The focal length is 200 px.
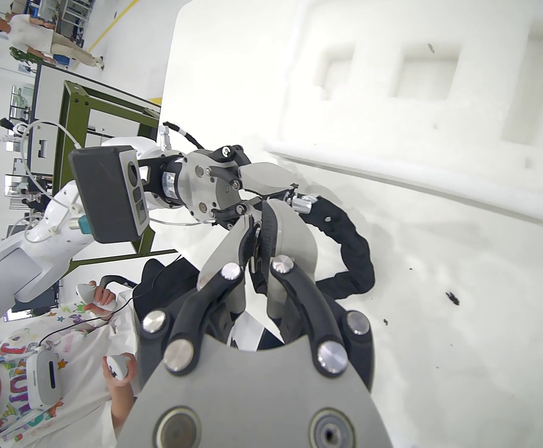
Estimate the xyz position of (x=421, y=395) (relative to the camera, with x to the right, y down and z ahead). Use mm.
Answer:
(185, 201, 205)

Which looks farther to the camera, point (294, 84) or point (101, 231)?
point (294, 84)

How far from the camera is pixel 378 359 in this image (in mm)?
235

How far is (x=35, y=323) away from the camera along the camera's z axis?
63.4 centimetres

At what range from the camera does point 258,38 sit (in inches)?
12.90

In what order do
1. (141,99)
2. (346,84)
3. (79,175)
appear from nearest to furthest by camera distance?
(79,175) → (346,84) → (141,99)

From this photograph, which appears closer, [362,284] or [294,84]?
[362,284]

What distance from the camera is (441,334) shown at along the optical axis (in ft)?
0.637

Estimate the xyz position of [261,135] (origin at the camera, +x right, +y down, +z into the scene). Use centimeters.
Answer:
(0.3, -13.8, 33.6)

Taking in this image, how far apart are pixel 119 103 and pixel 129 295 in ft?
2.854

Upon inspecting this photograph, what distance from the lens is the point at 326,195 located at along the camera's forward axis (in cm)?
27.1

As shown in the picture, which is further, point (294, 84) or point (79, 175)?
point (294, 84)

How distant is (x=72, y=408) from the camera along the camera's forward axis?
0.542m

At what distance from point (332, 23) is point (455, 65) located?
14.1 centimetres

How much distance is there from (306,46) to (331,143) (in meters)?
0.131

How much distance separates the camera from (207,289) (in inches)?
3.07

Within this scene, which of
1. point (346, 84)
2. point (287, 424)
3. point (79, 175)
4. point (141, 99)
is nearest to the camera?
point (287, 424)

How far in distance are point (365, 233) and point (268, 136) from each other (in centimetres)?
17.9

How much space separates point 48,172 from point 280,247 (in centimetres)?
198.1

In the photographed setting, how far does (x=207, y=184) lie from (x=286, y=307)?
0.508 feet

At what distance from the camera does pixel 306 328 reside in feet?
0.221

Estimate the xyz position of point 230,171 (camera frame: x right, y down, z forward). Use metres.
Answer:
(-0.028, -0.044, 0.191)

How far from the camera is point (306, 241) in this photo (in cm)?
9.1
